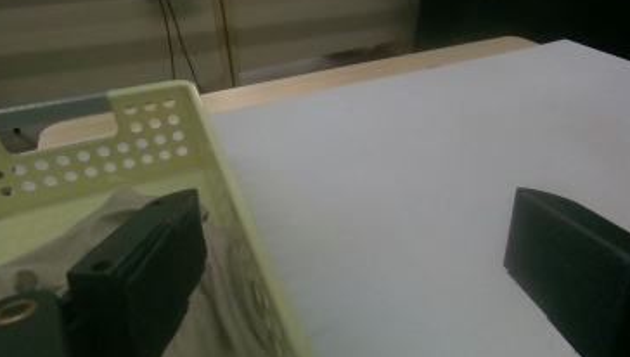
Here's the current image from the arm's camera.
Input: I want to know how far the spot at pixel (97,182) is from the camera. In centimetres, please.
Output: 31.8 cm.
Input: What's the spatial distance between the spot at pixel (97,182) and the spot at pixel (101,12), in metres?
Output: 1.171 m.
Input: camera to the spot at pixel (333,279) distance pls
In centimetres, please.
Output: 25.4 cm.
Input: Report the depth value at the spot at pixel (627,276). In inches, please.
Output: 2.4 in.
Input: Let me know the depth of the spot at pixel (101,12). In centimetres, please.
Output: 122.4 cm.
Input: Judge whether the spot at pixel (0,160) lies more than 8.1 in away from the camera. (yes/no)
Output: Yes.
